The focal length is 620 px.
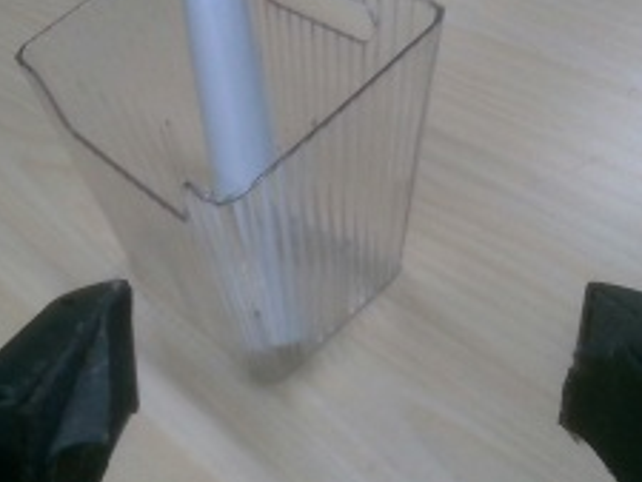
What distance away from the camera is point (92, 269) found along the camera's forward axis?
276mm

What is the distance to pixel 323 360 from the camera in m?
0.24

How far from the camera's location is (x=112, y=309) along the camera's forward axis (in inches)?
3.45

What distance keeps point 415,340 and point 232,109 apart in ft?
0.37

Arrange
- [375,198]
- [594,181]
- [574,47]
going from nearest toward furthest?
[375,198], [594,181], [574,47]

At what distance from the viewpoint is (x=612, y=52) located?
0.36m

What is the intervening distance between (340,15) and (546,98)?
156mm

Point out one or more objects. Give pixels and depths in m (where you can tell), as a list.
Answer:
- toothbrush handle (226, 78): 0.217 m
- cup (263, 172)

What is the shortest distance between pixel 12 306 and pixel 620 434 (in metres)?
0.25

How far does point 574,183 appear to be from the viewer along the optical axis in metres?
0.30

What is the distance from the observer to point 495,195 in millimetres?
293

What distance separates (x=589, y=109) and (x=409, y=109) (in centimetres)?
17.7

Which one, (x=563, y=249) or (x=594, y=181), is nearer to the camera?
(x=563, y=249)

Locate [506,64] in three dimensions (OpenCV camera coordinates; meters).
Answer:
(0.104, -0.099, 0.358)

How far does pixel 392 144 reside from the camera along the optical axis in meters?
0.20

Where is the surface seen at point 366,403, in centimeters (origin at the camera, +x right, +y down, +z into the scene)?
(1.7, 6.1, 22.8)

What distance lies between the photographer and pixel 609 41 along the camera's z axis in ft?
1.21
